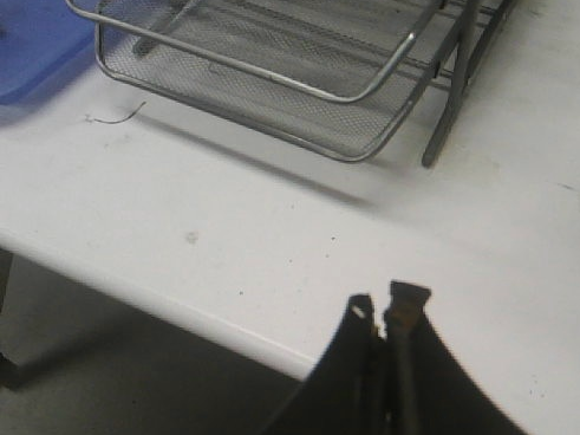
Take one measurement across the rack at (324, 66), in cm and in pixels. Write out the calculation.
Actual size ≈ 32.8 cm
Opposite edges: (97, 36), (491, 36)
Size in the image = 491 - 97 = 394 px
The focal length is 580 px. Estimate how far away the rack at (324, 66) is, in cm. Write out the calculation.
Distance from the camera = focal length × actual size / size in the image = 580 × 32.8 / 394 = 48.3 cm
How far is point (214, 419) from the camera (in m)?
1.026
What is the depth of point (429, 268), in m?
0.394
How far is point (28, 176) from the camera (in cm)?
43.3
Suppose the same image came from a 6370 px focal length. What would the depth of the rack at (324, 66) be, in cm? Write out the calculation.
Distance from the camera = focal length × actual size / size in the image = 6370 × 32.8 / 394 = 530.3 cm
